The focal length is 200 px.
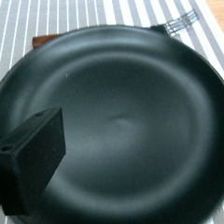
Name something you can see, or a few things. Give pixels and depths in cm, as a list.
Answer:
- black plate [119, 122]: 19.4 cm

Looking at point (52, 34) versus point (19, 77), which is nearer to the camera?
point (19, 77)

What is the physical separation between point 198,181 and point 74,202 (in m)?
0.099

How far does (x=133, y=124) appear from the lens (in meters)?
0.192

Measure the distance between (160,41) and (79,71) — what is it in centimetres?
9.3

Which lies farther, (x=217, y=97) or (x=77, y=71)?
(x=77, y=71)

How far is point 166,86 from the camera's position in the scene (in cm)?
20.7

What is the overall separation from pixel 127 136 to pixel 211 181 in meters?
0.079

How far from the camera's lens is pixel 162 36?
0.215 m

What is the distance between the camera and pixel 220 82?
0.186 metres

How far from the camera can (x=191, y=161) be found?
0.169 metres

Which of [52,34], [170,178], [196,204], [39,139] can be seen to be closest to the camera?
[39,139]

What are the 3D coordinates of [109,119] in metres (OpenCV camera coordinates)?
(-0.002, 0.008, 0.195)

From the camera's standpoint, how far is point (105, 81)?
0.214 metres

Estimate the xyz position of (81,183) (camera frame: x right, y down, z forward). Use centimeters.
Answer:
(-2.4, 5.8, 16.8)

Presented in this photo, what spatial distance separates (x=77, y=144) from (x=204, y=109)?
124 mm

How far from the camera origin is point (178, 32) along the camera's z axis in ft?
0.842

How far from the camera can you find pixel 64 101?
0.672 ft
